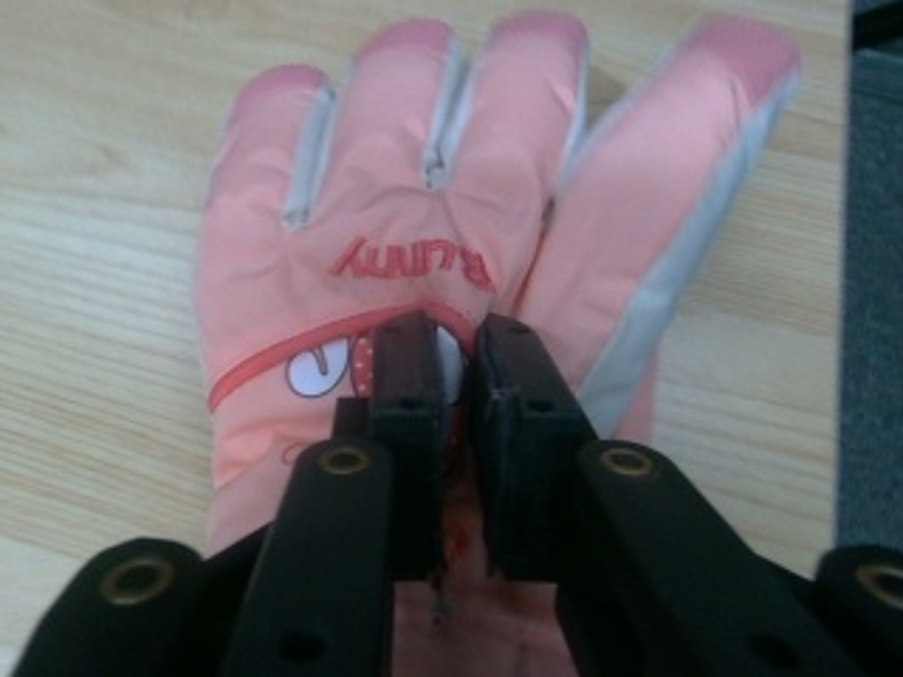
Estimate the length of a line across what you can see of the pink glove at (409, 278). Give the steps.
Actual size ≈ 9.5 cm
Edge pixels: (195, 290), (697, 262)
Size in pixels = sqrt((697 - 195)^2 + (290 - 262)^2) = 503 px
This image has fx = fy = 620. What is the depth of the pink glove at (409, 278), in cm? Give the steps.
Depth = focal length * actual size / size in pixels = 620 * 9.5 / 503 = 11.7 cm
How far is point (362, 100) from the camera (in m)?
0.137
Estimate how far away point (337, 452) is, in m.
0.073
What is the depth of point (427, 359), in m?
0.090
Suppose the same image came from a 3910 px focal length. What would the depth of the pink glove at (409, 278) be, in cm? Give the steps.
Depth = focal length * actual size / size in pixels = 3910 * 9.5 / 503 = 73.8 cm
